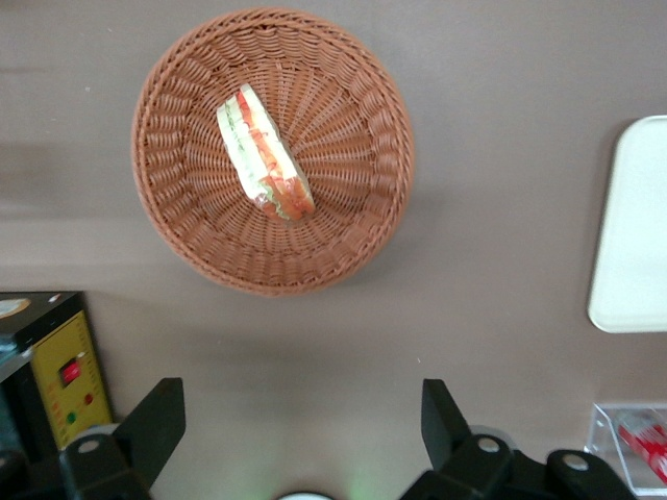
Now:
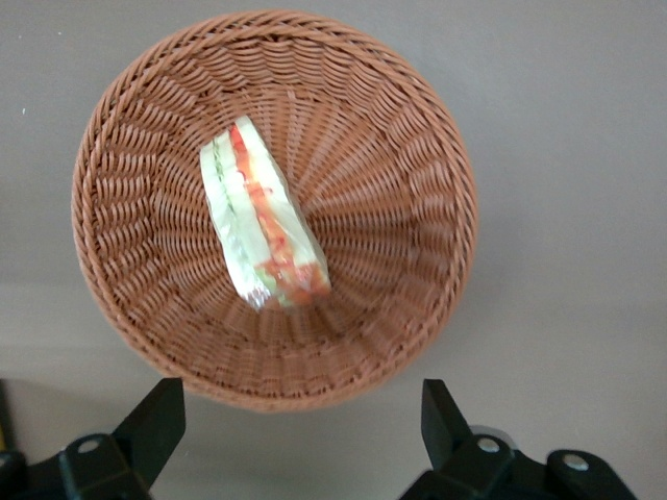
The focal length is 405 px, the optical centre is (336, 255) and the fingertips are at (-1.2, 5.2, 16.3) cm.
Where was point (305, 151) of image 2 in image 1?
[291, 107]
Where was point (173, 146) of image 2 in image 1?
[196, 108]
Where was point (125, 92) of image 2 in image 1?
[164, 71]
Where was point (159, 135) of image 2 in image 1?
[187, 101]
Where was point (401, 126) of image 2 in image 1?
[358, 85]
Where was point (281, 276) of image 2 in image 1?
[276, 187]
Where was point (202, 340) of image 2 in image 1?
[226, 250]
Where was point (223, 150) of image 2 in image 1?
[233, 109]
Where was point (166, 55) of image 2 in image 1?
[190, 44]
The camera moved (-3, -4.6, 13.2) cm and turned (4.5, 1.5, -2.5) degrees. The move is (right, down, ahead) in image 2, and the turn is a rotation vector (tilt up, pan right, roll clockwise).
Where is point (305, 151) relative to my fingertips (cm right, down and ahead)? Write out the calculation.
Same point in image 1: (291, 107)
Lens distortion: small
With the camera's turn undone = (291, 107) rotated by (-4.5, -1.5, 2.5) degrees = (287, 140)
Disparity in x = 287 - 305 = -18 px
Pixels from centre = 287 - 336 = -49 px
Depth = (focal length * move right - pixels from centre * move ahead) / disparity = (405 * (-3) - (-49) * 13.2) / (-18) = (-1215 - (-646.8)) / (-18) = -568.2 / (-18) = 31.6 cm
Right of the camera = (x - centre x) * depth / focal length = (305 - 336) * 31.6 / 405 = -2.4 cm
Down from the camera = (y - centre y) * depth / focal length = (151 - 255) * 31.6 / 405 = -8.1 cm
Offset = (right, down, depth) - fingertips = (-2.4, -8.1, 31.6) - (-1.2, 5.2, 16.3) = (-1.2, -13.3, 15.3) cm
If I closed now, would that point be between the fingertips? no
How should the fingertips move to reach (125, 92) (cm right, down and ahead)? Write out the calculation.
Same point in image 1: (164, 71)
Lens distortion: small
With the camera's turn undone = (164, 71) rotated by (-4.5, -1.5, 2.5) degrees = (165, 99)
Disparity in x = 165 - 125 = 40 px
Pixels from centre = 165 - 336 = -171 px
Depth = (focal length * move right - pixels from centre * move ahead) / disparity = (405 * (-3) - (-171) * 13.2) / 40 = (-1215 - (-2257.2)) / 40 = 1042.2 / 40 = 26.1 cm
Right of the camera ≈ -13.8 cm
Down from the camera ≈ -10.6 cm
Offset = (right, down, depth) - fingertips = (-13.8, -10.6, 26.1) - (-1.2, 5.2, 16.3) = (-12.6, -15.8, 9.8) cm
If I closed now, would that point be between the fingertips? no
